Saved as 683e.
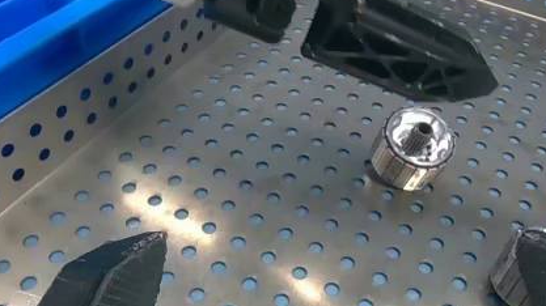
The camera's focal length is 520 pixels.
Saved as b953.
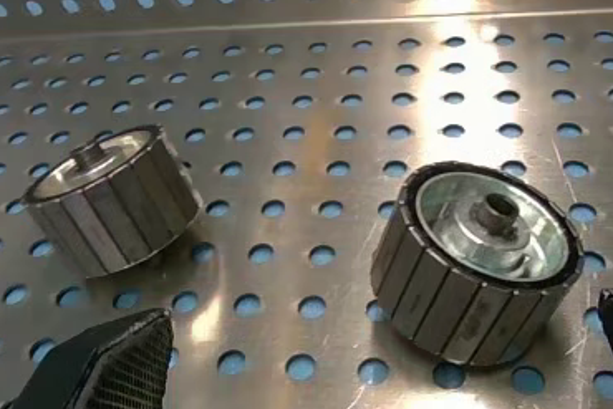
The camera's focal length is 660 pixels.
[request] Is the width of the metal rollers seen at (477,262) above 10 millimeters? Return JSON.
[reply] {"value": true}
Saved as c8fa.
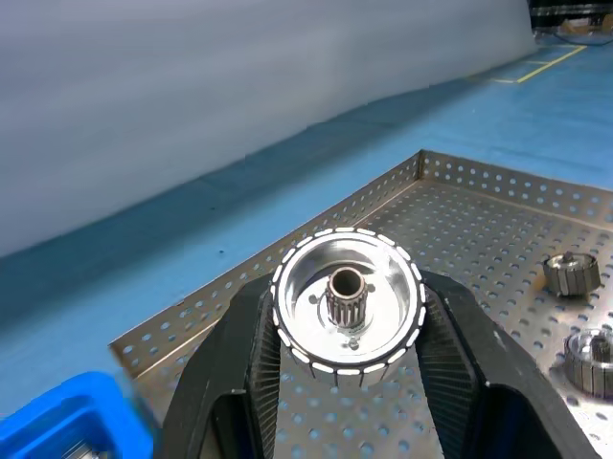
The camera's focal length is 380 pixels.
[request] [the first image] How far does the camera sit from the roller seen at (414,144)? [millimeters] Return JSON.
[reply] {"value_mm": 255}
